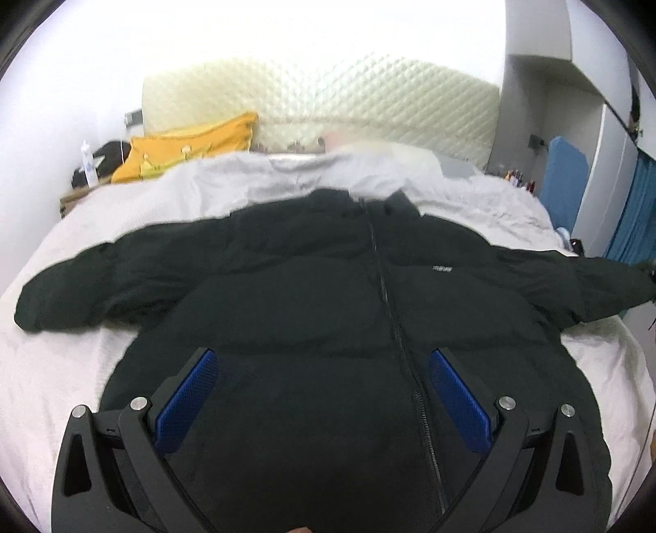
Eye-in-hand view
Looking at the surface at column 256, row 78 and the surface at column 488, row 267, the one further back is the surface at column 256, row 78.
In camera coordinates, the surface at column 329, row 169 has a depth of 62cm.
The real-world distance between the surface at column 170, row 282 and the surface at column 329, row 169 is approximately 49cm.
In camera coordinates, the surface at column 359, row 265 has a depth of 34cm.
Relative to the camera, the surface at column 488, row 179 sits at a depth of 69cm.
